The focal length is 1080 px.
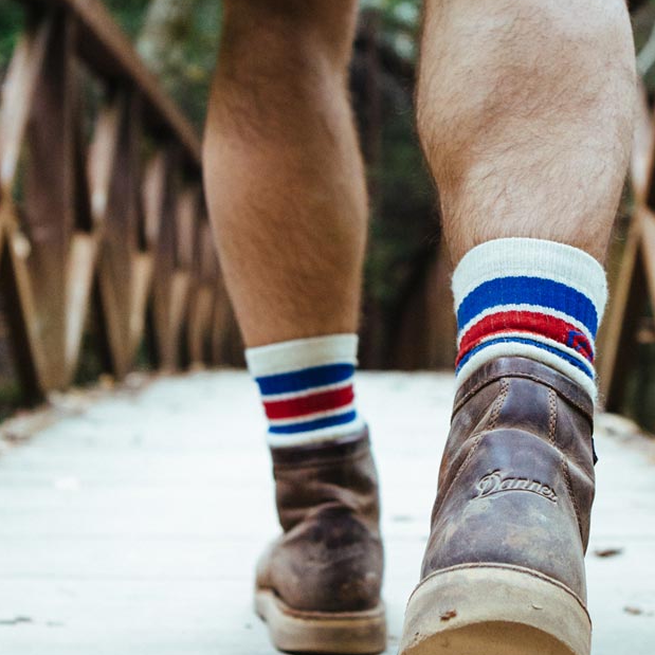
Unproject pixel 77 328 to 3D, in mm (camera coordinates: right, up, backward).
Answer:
(-689, -3, -3028)

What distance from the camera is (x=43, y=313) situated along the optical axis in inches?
114

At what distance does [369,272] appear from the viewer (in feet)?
32.1

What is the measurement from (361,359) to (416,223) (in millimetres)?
1581

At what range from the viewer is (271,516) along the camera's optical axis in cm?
156

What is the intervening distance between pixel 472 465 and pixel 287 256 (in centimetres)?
42

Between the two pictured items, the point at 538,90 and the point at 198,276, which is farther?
the point at 198,276

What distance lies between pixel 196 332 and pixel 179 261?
0.69m

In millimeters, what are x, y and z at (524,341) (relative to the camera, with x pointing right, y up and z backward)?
(116, -8, -633)

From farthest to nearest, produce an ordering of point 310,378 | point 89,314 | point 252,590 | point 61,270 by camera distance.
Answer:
point 89,314 > point 61,270 > point 252,590 > point 310,378

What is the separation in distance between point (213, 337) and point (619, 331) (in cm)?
489

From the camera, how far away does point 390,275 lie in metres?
10.7

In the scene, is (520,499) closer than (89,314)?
Yes

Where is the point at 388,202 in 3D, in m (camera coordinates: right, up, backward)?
(0.58, 1.17, -10.12)

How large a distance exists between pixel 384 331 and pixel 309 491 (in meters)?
11.0

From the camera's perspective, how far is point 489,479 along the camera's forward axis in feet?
1.97

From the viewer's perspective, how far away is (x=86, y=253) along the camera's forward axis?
3.24 m

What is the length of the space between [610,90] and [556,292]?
5.6 inches

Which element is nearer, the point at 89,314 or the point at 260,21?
the point at 260,21

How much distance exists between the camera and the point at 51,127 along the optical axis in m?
2.90

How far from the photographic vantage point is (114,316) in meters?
3.72

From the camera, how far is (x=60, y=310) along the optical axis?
290 cm

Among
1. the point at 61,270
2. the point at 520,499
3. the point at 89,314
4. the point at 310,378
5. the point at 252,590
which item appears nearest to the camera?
the point at 520,499
